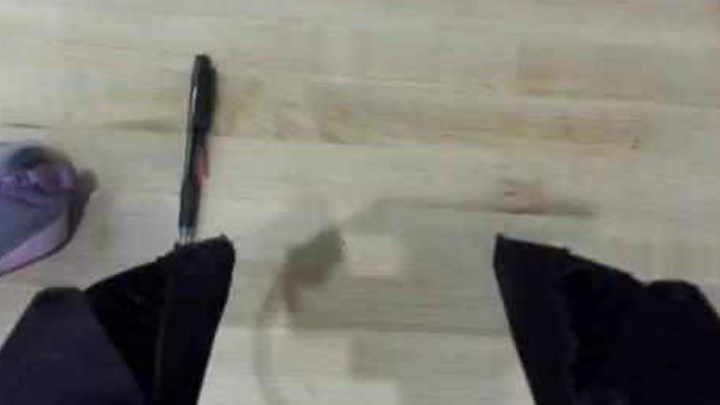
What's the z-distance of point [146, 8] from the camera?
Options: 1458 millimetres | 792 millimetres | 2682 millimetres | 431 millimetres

431 millimetres

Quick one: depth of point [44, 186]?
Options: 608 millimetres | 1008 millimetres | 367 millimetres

367 millimetres

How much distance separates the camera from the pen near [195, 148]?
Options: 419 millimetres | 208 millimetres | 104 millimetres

419 millimetres

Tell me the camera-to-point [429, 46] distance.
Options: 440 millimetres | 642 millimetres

440 millimetres

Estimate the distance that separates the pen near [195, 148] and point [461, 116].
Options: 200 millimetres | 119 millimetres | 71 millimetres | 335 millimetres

200 millimetres

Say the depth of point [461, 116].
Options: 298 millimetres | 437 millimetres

437 millimetres

